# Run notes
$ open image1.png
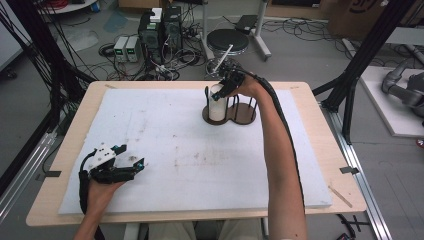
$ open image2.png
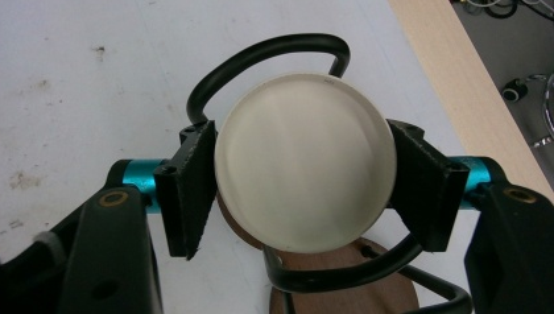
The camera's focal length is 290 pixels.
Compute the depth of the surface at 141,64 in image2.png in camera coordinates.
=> 22.9 cm
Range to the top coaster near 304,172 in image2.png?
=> 9.5 cm
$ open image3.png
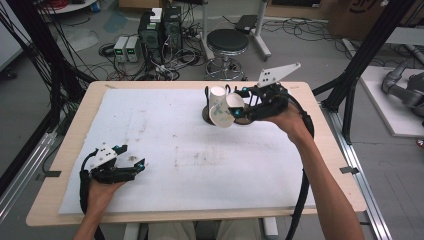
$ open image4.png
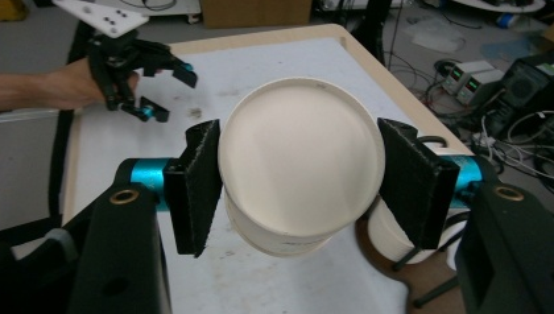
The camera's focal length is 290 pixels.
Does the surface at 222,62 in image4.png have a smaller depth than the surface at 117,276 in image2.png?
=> No
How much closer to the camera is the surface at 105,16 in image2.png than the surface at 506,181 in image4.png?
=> 101.6 cm
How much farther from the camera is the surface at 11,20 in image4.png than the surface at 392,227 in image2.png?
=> 141.0 cm
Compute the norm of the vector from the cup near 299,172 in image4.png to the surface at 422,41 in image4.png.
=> 239.9 cm
